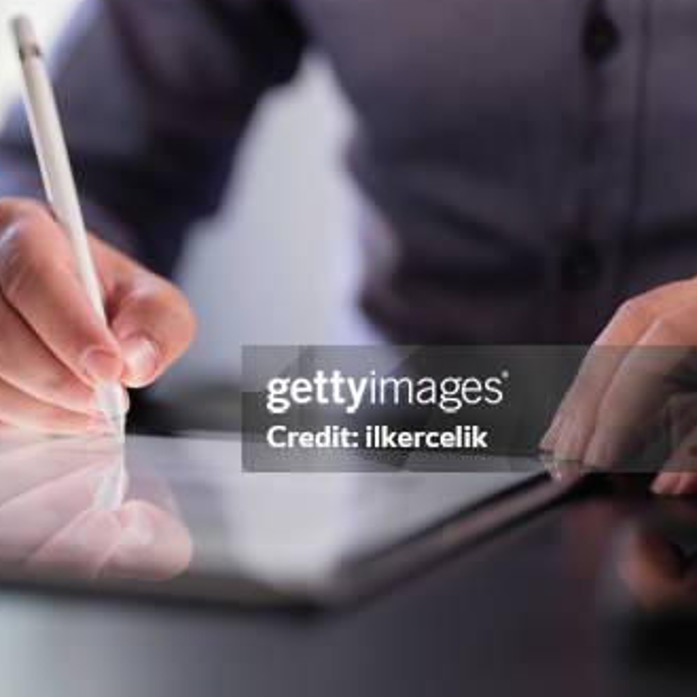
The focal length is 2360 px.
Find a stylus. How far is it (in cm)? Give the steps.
Pixel: (64, 189)
Endpoints: (22, 15), (123, 435)
Size in the image = √((123 − 22)² + (435 − 15)²) = 432 px
Real size ≈ 15.5 cm
Distance = focal length × real size / size in the image = 2360 × 15.5 / 432 = 84.7 cm
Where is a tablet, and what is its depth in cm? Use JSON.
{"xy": [94, 520], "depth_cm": 66.9}
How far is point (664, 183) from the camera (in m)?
1.06
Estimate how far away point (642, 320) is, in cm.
72.9
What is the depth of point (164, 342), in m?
0.83
